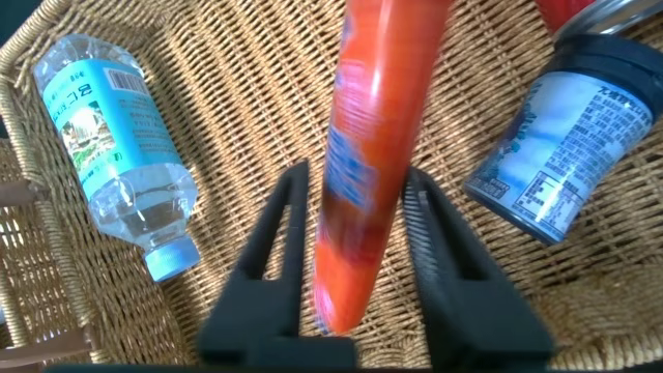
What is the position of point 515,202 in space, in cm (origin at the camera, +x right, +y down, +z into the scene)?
(7.8, 0.5, 14.0)

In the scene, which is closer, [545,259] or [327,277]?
[327,277]

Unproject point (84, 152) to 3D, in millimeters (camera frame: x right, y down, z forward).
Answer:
(-158, -24, 215)

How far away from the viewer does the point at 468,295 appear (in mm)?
75

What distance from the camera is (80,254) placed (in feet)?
0.750

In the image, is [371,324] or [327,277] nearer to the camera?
[327,277]

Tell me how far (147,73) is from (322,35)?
15.1 centimetres

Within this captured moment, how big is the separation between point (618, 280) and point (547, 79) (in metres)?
0.104

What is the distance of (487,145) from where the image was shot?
0.623 feet

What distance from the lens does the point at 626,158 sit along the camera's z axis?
6.65 inches

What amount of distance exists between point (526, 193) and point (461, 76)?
86 millimetres

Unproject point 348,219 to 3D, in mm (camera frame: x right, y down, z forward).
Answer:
(7, 10, 116)

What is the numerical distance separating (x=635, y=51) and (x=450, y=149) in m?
0.089

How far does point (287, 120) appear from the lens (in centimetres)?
23.2

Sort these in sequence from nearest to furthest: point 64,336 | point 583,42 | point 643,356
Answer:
point 643,356
point 583,42
point 64,336

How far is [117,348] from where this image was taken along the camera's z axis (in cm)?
22.2

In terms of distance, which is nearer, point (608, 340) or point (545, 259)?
point (608, 340)

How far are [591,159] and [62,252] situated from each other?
30.1 centimetres

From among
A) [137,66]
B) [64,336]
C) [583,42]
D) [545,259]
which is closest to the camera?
[583,42]

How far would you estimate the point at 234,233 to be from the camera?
25.1cm

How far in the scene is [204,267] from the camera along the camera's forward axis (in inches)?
10.32

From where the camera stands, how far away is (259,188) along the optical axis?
9.51 inches

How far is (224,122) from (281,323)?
0.206 metres
